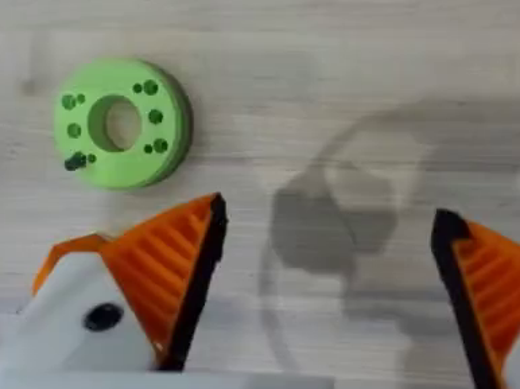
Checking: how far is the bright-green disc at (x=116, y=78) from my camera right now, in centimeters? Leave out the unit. 32.1
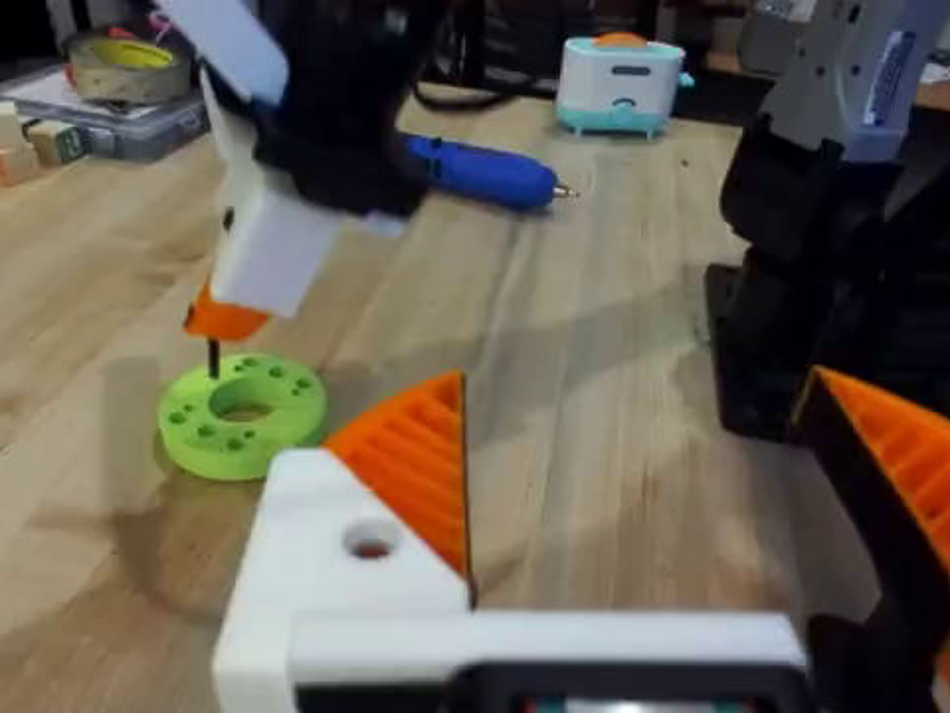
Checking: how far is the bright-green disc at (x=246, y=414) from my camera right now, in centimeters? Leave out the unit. 40.7
